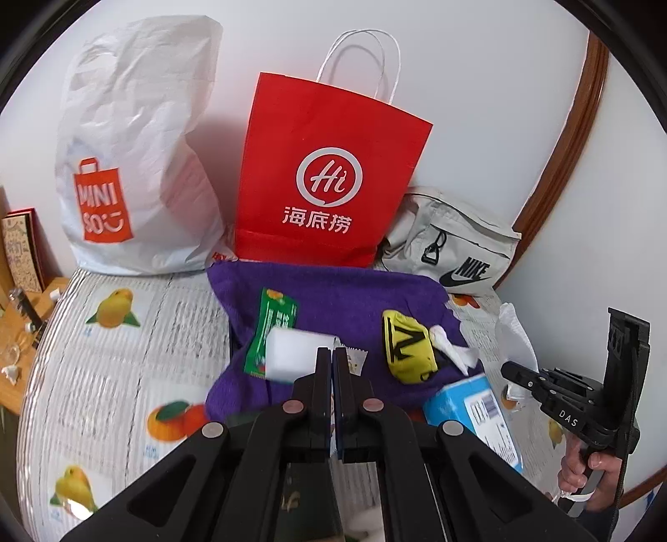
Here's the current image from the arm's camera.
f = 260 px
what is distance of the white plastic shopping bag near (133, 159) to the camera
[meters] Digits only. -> 0.16
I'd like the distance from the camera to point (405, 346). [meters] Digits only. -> 0.33
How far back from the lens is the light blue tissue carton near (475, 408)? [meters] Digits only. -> 0.24
